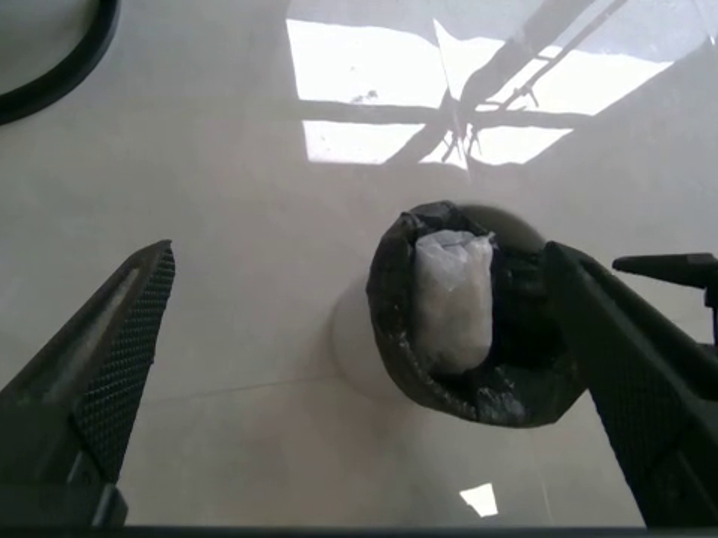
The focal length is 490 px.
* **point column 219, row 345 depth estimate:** 0.668 meters
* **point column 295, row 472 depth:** 0.662 meters
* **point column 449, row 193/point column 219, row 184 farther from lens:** Point column 449, row 193
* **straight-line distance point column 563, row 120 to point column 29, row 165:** 0.948 meters
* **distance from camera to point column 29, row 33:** 0.669 meters
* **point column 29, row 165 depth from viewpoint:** 0.637 meters
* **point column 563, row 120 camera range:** 1.002 meters
